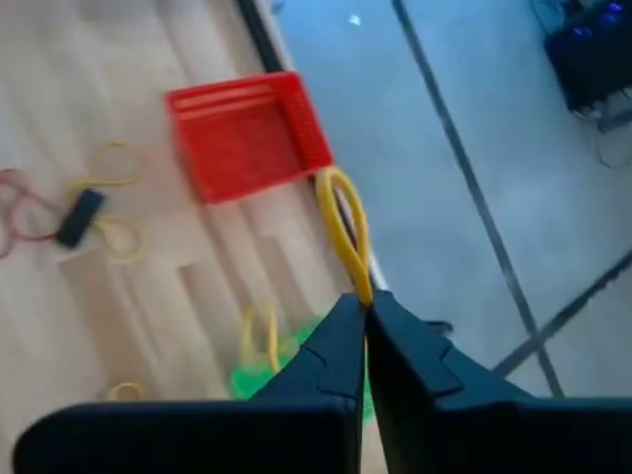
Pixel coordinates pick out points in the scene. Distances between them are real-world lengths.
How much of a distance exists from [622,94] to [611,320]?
1.349 m

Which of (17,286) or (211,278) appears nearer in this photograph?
(17,286)

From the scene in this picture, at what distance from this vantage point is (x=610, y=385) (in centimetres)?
217.8

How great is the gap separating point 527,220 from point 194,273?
203.2 centimetres

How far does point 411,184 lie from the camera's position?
1.755 metres

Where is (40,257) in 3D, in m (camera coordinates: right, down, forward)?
(-0.239, 0.018, 0.374)

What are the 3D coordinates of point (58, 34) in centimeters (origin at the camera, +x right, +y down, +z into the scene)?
(-24.7, -19.4, 41.3)

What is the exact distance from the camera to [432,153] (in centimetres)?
185.0

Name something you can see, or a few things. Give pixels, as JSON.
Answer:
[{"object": "yellowish rubber band", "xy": [346, 237]}]

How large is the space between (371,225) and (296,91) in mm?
1180

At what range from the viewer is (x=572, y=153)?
2.391 meters

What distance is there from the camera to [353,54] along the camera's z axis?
5.688 feet

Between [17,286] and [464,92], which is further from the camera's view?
[464,92]

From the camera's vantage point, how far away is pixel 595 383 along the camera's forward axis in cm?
212.0

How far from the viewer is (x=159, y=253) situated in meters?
0.422

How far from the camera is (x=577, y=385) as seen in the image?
205.1 centimetres

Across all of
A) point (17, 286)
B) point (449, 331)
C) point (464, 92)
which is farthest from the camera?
point (464, 92)

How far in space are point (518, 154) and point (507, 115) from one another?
0.695ft
